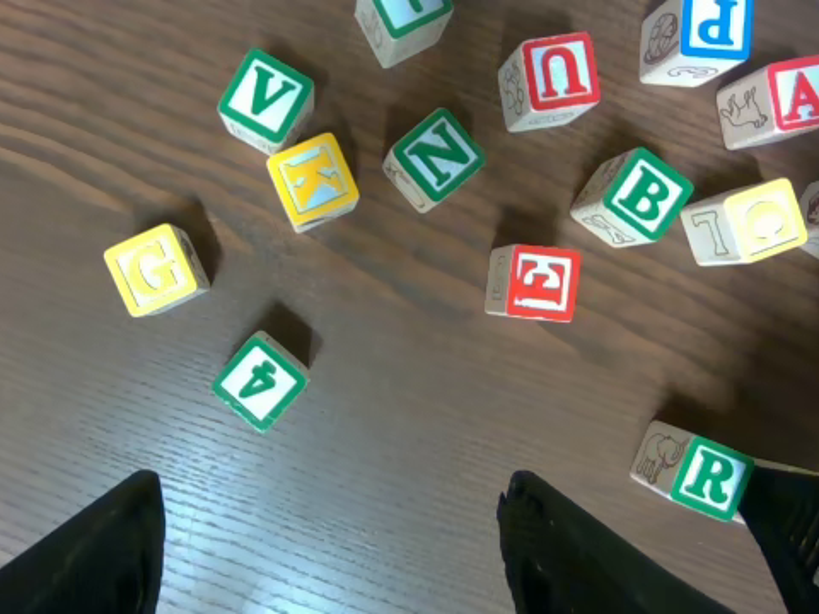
Question: With respect to the gripper, is the green-edged block at column 261, row 382 located on the left or on the right? Format: JSON
Answer: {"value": "left"}

Question: What is the fingertip distance to the yellow cube at column 311, row 173? (in centimetres) Roughly is fine. Format: JSON
Answer: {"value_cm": 16}

Question: How far does the yellow block at column 761, row 207 sit to either side of the jaws? (in centimetres) Roughly is fine. Format: JSON Positive means left.
Answer: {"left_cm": -18}

Question: How far to go forward till I'm level with the yellow block at column 761, row 207? (in centimetres) Roughly is fine. Format: JSON
Answer: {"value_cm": 16}

Question: What forward advance puts the fingertips level with the green-edged block at column 261, row 382? (in centimetres) Roughly is fine. Format: JSON
Answer: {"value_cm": 12}

